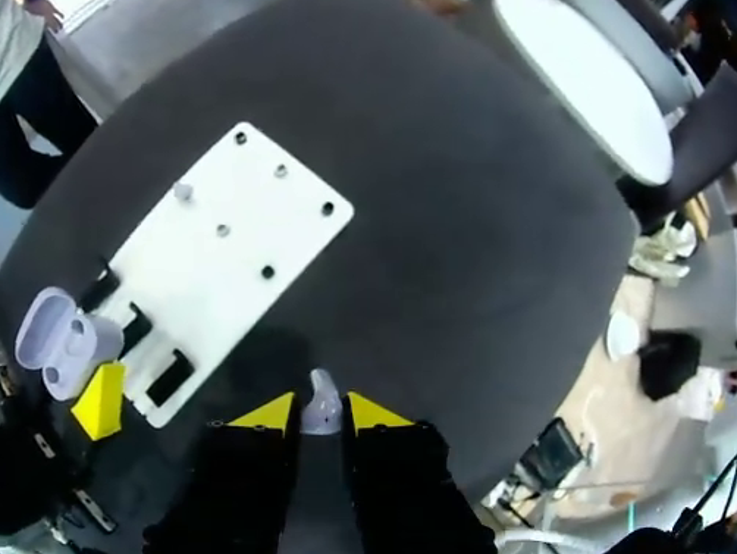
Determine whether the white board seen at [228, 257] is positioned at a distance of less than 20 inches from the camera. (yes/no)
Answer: yes
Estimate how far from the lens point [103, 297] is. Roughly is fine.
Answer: 9 inches
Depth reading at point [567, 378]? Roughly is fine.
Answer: 12 inches
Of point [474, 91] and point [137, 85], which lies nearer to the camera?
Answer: point [474, 91]
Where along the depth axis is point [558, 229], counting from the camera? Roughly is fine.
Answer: 13 inches
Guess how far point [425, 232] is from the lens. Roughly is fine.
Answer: 12 inches
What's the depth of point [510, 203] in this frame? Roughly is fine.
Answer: 13 inches
